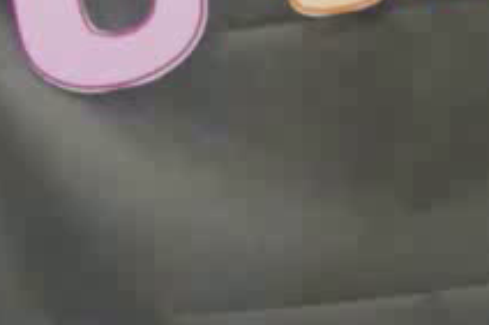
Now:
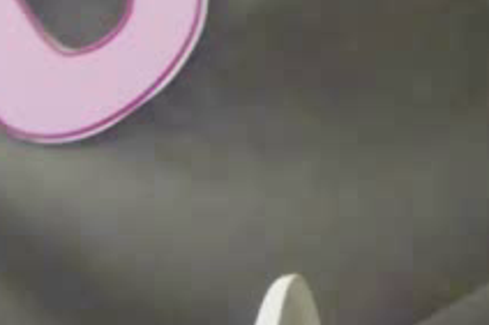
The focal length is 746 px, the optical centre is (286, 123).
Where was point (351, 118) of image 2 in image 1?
[249, 154]
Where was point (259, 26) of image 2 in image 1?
[229, 68]
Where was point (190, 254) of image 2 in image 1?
[110, 200]
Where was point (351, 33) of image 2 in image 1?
[279, 99]
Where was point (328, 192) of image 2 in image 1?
[211, 195]
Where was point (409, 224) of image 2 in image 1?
[250, 236]
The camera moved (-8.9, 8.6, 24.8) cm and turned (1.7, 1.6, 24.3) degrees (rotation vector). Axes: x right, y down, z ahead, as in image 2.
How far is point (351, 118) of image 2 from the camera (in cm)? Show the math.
In image 1: (249, 154)
Lens distortion: too large to triangulate
Depth ≈ 57.5 cm
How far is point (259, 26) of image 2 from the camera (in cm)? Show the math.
In image 1: (229, 68)
Lens distortion: too large to triangulate
Depth ≈ 59.2 cm
